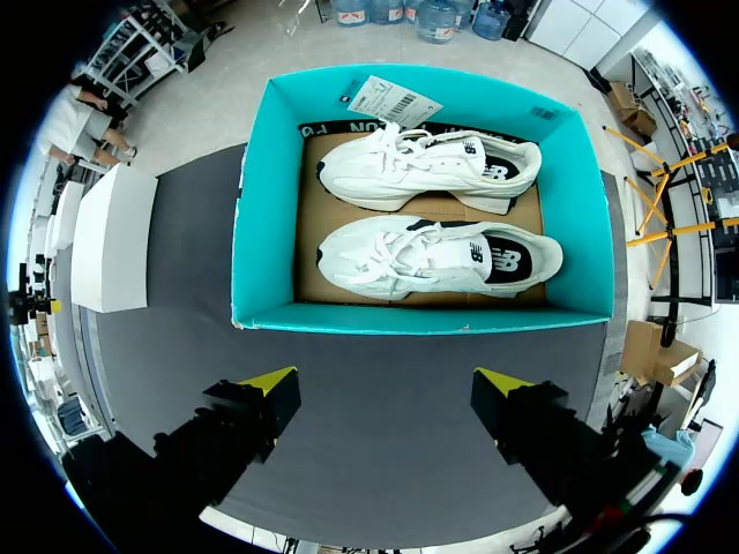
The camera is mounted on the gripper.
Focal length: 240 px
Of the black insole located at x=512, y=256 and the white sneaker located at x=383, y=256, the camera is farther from the black insole.
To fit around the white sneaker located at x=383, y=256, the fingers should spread 71mm.
